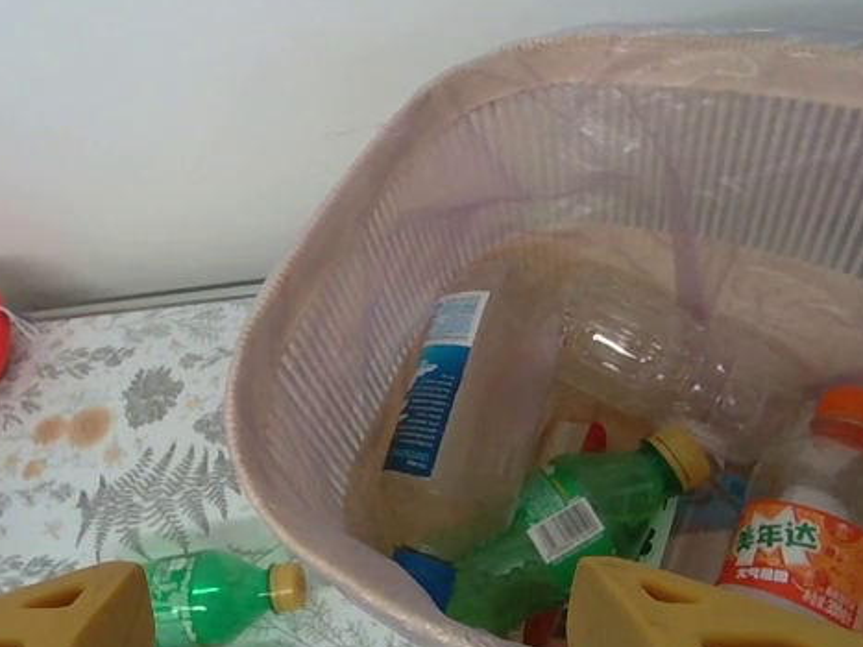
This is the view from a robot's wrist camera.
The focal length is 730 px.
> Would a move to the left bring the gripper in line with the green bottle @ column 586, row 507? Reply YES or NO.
NO
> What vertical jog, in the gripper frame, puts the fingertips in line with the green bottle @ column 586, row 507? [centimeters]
15cm down
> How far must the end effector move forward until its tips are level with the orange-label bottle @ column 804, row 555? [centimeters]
15cm
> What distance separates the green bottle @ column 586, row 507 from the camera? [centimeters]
34cm
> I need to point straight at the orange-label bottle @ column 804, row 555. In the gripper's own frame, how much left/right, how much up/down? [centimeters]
18cm right, then 14cm down
